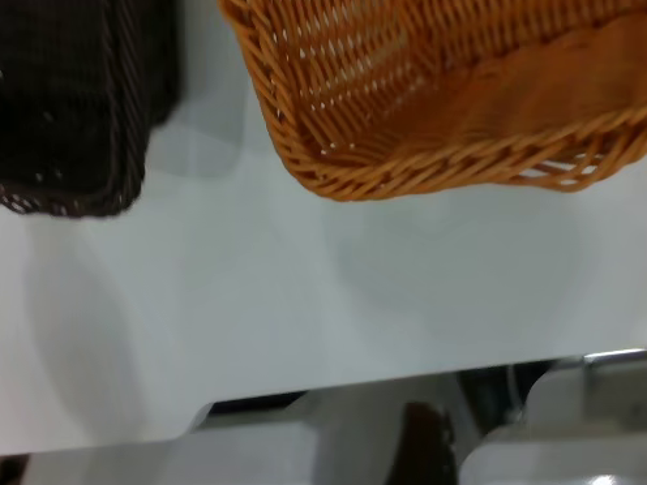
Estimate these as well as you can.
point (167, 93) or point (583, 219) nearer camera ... Point (583, 219).
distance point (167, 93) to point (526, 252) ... 21cm.
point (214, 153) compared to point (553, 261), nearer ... Point (553, 261).
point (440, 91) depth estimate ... 35cm.
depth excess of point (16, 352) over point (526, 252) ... 29cm.
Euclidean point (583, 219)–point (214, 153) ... 22cm.
